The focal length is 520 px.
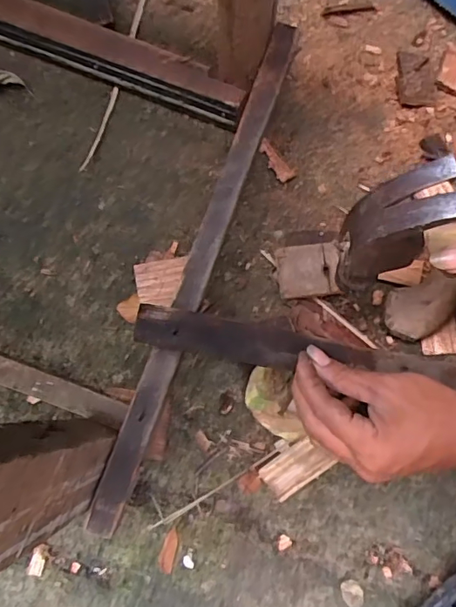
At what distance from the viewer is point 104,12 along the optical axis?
540mm

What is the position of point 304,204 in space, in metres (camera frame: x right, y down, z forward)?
(0.077, -0.100, 0.515)

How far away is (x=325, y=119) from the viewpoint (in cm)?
53.5

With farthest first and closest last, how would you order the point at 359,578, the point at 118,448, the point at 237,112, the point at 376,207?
the point at 237,112 → the point at 359,578 → the point at 118,448 → the point at 376,207

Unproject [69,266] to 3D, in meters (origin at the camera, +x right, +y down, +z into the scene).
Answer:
(-0.156, -0.036, 0.511)

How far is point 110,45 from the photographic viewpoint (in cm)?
50.5

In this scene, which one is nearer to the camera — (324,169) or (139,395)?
(139,395)

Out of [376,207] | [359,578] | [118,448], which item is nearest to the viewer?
[376,207]

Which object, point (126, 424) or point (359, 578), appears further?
point (359, 578)

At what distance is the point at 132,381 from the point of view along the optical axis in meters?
0.482

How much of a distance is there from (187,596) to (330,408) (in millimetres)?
222

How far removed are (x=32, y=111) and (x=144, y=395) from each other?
0.343 metres

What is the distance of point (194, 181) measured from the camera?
1.727 ft

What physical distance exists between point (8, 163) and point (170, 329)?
0.939ft

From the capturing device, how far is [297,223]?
1.675ft

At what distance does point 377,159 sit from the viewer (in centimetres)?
52.5

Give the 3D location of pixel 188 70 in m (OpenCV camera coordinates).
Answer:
(-0.038, -0.226, 0.499)

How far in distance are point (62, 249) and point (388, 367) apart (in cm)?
32.7

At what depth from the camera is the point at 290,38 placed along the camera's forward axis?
46.9 centimetres

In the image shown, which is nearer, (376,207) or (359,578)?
(376,207)

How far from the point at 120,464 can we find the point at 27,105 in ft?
1.272

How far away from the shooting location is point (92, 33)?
0.510m

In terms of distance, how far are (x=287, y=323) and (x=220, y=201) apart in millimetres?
128
